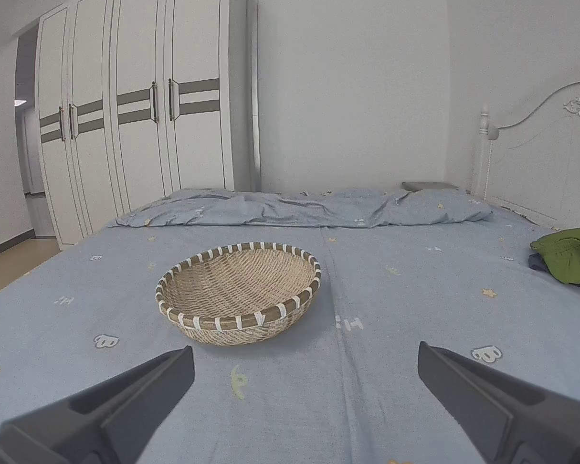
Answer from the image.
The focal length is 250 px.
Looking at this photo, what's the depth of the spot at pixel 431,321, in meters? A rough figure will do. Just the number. 0.37
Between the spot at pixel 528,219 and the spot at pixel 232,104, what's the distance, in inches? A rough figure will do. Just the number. 66
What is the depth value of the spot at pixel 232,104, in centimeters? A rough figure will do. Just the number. 132
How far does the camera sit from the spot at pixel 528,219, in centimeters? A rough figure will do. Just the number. 88
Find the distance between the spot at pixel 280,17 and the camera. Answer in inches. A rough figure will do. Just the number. 58
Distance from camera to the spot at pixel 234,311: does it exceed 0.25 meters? yes
